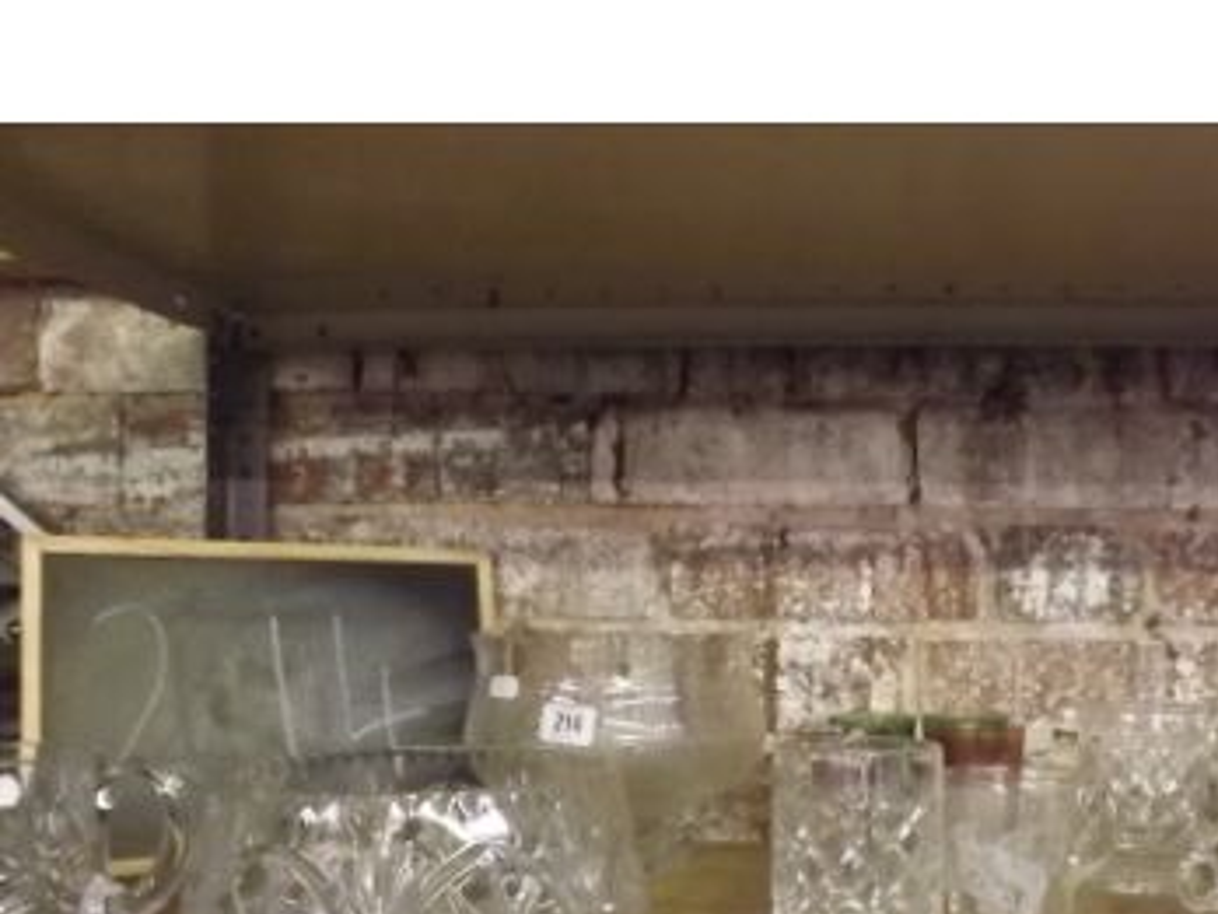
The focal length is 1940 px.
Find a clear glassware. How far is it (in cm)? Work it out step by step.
Location: (407, 880)
Opposite edges: (183, 894), (638, 870)
Apparent size = sqrt((638 - 183)**2 + (894 - 870)**2) = 456 px
Physical size ~ 19.9 cm
Distance = focal length * physical size / apparent size = 1940 * 19.9 / 456 = 84.7 cm
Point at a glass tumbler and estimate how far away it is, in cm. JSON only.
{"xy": [859, 863], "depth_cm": 90.8}
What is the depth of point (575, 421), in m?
1.22
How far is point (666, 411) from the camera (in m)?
1.22
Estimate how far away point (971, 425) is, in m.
1.21
